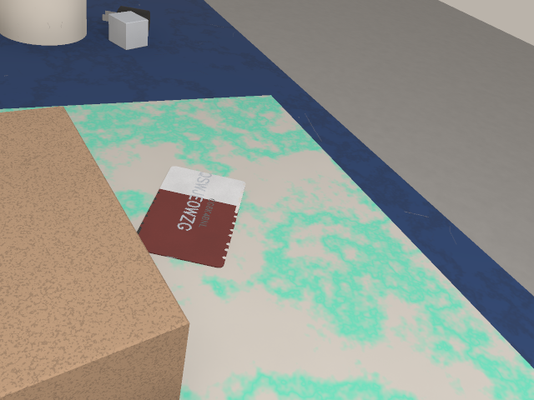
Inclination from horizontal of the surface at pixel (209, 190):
0 degrees
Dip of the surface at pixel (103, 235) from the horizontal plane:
0 degrees
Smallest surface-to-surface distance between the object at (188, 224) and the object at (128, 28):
0.205 meters
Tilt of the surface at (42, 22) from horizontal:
88 degrees
